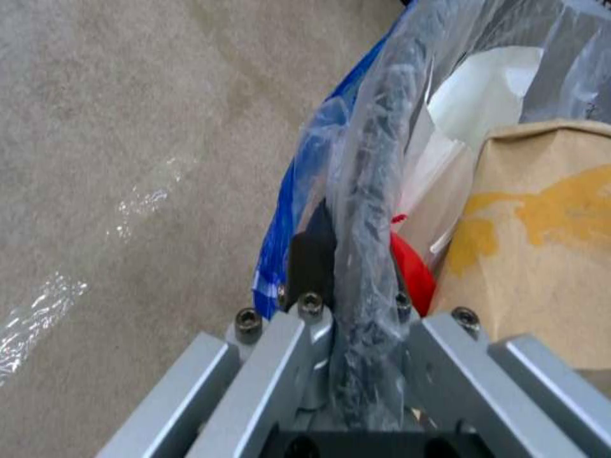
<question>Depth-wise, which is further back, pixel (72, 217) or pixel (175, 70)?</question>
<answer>Pixel (175, 70).</answer>
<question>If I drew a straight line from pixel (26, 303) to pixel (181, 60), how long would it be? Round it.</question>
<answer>About 40 cm.</answer>
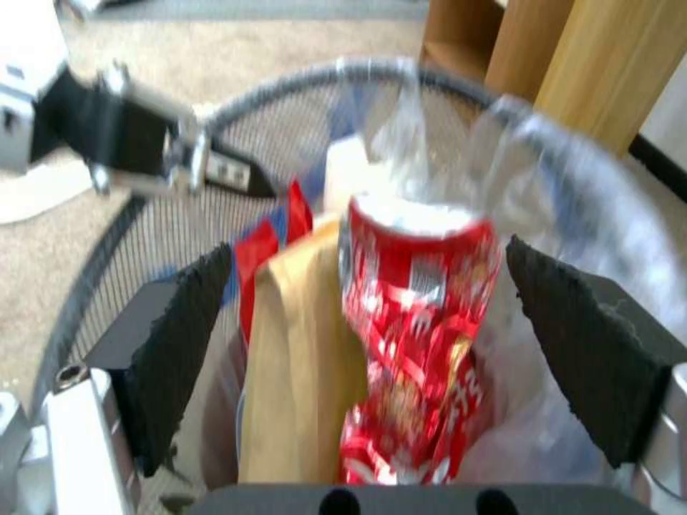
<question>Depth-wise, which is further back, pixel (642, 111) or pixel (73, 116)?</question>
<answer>Pixel (642, 111).</answer>
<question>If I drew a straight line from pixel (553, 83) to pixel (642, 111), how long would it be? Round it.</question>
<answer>About 35 cm.</answer>
